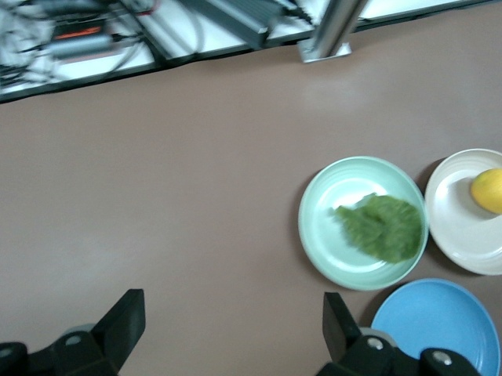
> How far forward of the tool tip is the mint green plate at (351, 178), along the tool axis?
Looks like 0.321 m.
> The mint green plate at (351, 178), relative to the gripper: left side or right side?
I'd say right.
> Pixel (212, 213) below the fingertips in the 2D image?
No.
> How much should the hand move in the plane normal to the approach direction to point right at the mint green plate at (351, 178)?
It's 0.163 m to the right and 0.055 m up.
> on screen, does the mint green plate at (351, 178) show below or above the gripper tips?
The mint green plate at (351, 178) appears above the gripper tips in the image.
